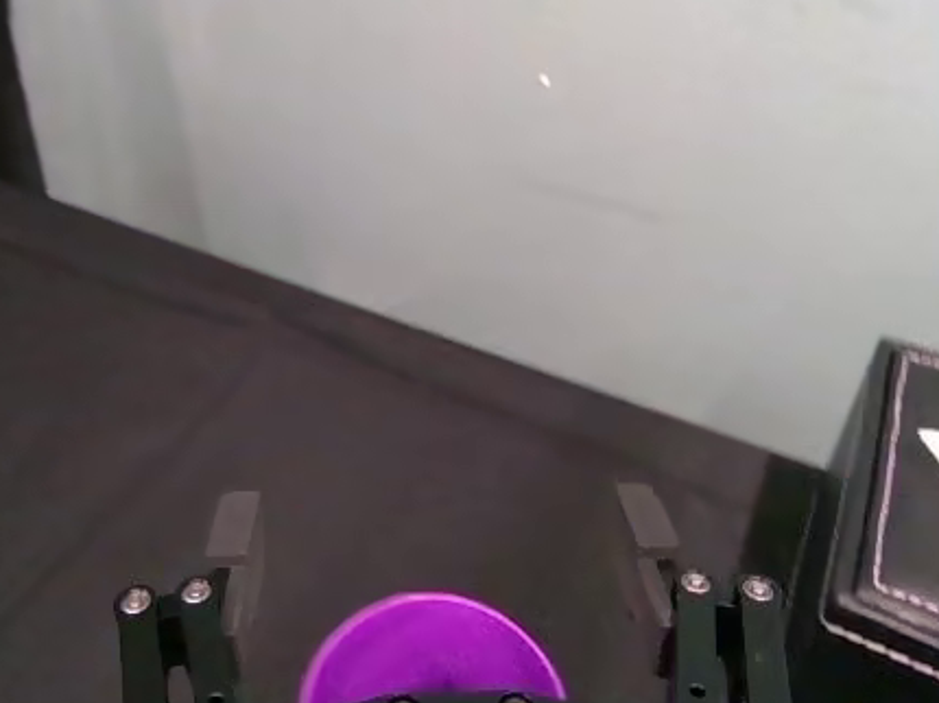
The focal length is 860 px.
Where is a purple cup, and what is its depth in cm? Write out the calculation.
Location: (433, 656)
Edge pixels: (313, 658), (535, 641)
Apparent span = sqrt((535 - 313)^2 + (658 - 641)^2) = 223 px
Actual span: about 5.7 cm
Depth = focal length * actual span / apparent span = 860 * 5.7 / 223 = 22.0 cm
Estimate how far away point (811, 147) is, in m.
0.569
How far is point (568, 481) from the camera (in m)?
0.379
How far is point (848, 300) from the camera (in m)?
0.606
